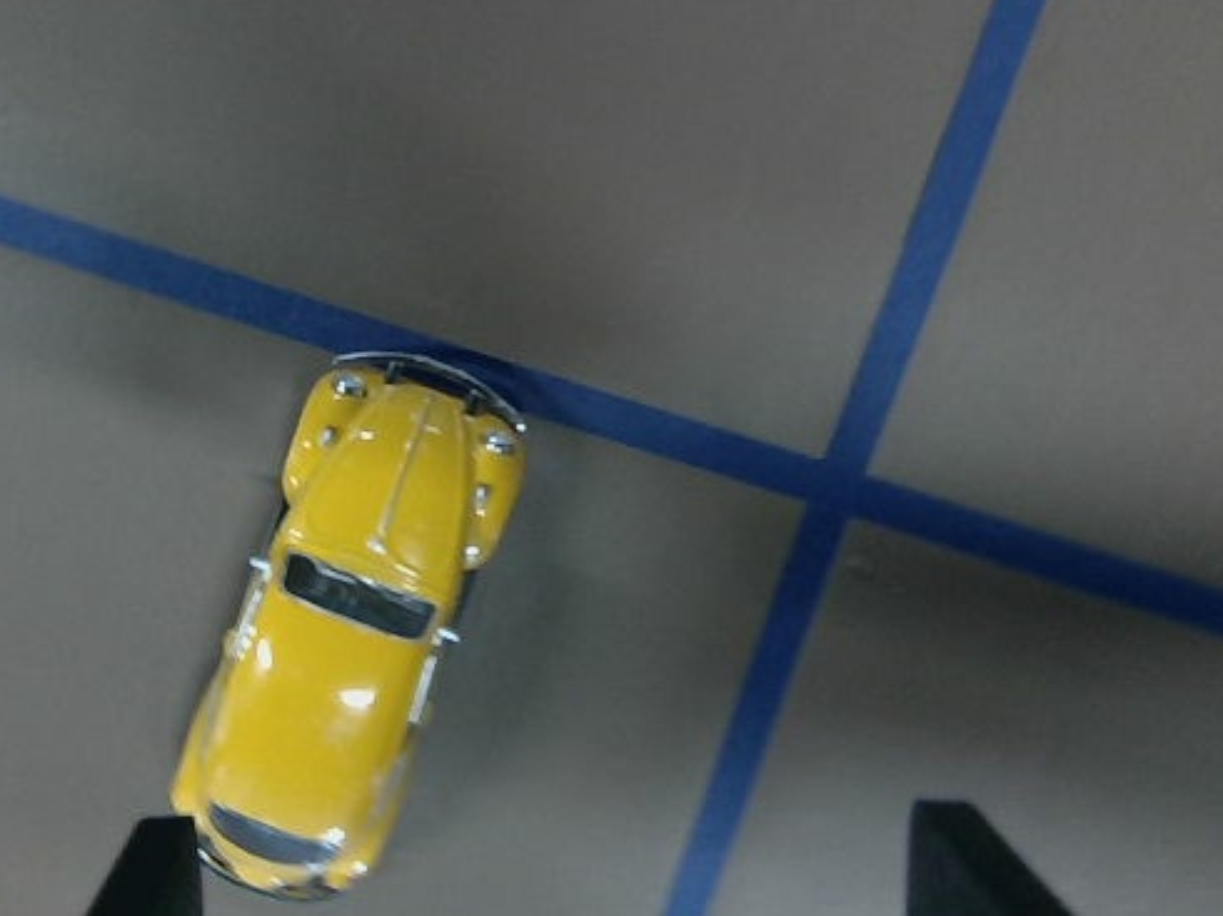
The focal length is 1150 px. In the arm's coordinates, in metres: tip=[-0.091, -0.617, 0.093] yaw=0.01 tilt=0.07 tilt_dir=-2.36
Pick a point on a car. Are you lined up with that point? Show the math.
Car: pixel (405, 460)
Going straight down, the gripper lands at: (532, 623)
Offset right in the image: about -0.024 m
Offset up in the image: about 0.042 m
Image right, in the arm's axes = (cos(yaw), sin(yaw)) = (cos(0.01), sin(0.01)) = (1.000, 0.010)
Image up, in the arm's axes = (-sin(yaw), cos(yaw)) = (-0.010, 1.000)
Move = offset right * image right + offset up * image up = -0.024 * (1.000, 0.010) + 0.042 * (-0.010, 1.000) = (-0.024, 0.042) m
Goal = tip + move = (-0.091, -0.617) + (-0.024, 0.042) = (-0.115, -0.575) m
Distance to move = sqrt((-0.024)^2 + 0.042^2) = 0.048 m
Lined up (within 0.02 m)? 0.048 >= 0.02, so no
